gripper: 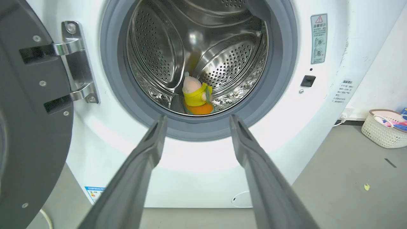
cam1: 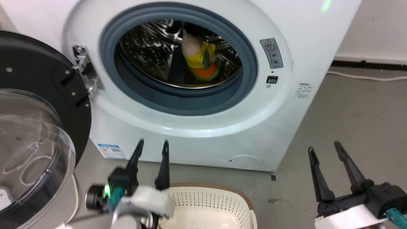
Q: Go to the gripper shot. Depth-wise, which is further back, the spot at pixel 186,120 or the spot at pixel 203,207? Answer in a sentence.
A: The spot at pixel 203,207 sits farther back.
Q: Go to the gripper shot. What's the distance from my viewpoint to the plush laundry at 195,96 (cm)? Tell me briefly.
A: 52.2 cm or so.
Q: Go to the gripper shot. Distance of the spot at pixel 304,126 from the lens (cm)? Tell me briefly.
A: Close to 32.8 cm.
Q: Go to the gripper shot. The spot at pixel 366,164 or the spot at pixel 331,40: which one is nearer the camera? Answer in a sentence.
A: It's the spot at pixel 331,40.
